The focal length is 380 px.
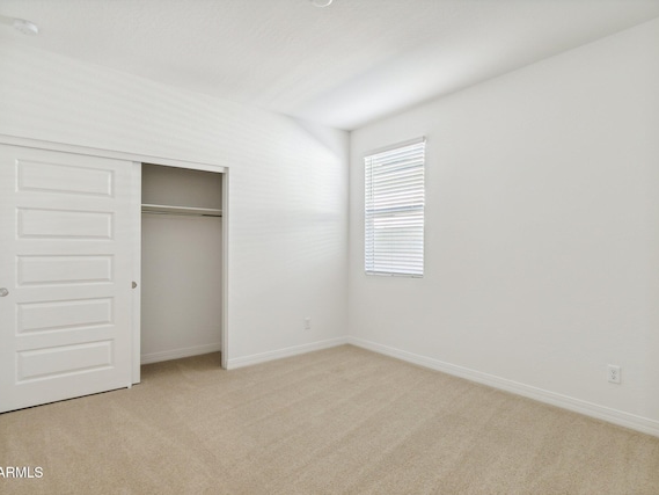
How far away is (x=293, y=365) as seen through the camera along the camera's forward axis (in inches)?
157

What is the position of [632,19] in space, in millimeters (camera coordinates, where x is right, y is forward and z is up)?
(2035, 2533, 1530)

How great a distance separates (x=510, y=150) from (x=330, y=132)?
7.25 ft

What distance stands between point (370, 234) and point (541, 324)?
2.12 meters

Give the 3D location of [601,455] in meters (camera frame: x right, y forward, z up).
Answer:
(1.64, 2.28, -1.25)

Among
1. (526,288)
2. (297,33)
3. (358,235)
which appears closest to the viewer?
(297,33)

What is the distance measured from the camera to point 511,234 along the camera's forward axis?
129 inches

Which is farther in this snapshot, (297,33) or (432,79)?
(432,79)

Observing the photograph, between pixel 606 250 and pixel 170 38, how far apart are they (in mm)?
3514

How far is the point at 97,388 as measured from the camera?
3217 millimetres

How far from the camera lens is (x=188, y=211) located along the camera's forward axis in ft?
13.4

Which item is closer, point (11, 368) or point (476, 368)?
point (11, 368)

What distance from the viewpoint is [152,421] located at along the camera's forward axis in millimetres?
2704

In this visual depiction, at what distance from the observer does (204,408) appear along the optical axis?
2916 mm

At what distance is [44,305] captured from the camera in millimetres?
2996

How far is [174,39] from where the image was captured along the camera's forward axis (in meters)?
2.77

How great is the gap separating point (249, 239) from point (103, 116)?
1696 mm

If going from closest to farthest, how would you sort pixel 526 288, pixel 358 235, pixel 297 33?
pixel 297 33 → pixel 526 288 → pixel 358 235

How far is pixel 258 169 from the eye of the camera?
4111mm

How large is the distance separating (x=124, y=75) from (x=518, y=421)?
13.7 ft

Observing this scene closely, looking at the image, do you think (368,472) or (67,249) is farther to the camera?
(67,249)

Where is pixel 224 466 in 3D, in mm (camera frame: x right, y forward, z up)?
(-598, 2150, -1242)

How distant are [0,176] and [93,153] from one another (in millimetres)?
642
